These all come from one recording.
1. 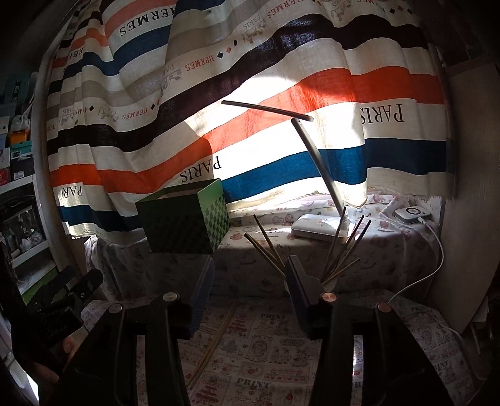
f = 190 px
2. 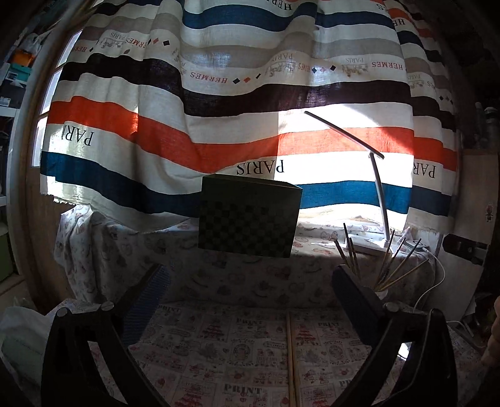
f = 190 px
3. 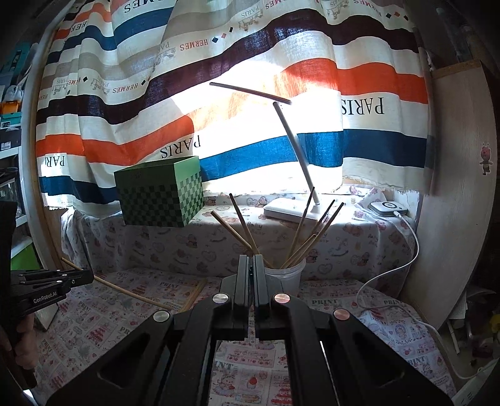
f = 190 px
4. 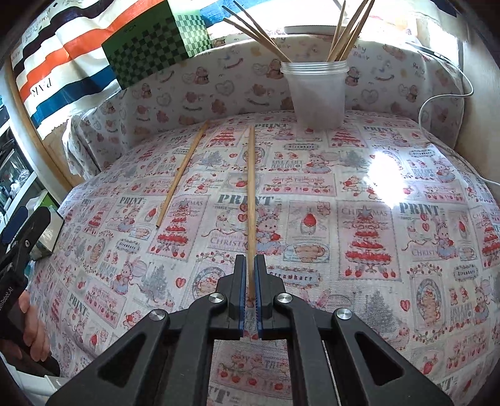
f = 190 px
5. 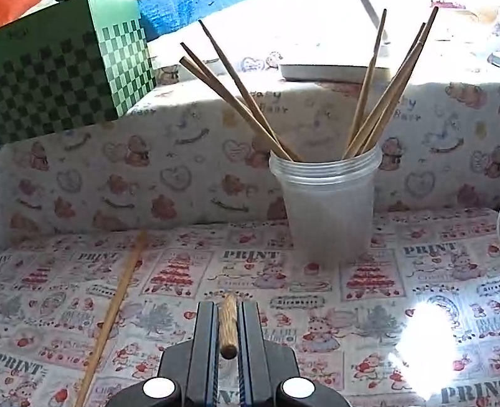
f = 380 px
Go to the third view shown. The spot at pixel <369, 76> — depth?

24.9 centimeters.

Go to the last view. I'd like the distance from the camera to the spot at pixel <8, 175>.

41.6 centimeters.

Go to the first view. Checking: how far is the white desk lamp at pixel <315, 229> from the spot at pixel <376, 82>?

33.0 centimeters.

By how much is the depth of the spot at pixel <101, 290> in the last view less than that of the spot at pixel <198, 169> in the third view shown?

11.7 centimeters.

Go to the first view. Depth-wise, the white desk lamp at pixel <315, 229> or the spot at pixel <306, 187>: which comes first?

The white desk lamp at pixel <315, 229>.

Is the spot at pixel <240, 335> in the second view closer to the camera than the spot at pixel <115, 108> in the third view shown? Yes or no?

Yes.

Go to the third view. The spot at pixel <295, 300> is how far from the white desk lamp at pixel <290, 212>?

30.7 centimeters.

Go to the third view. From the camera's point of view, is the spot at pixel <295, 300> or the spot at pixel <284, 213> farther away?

The spot at pixel <284, 213>.

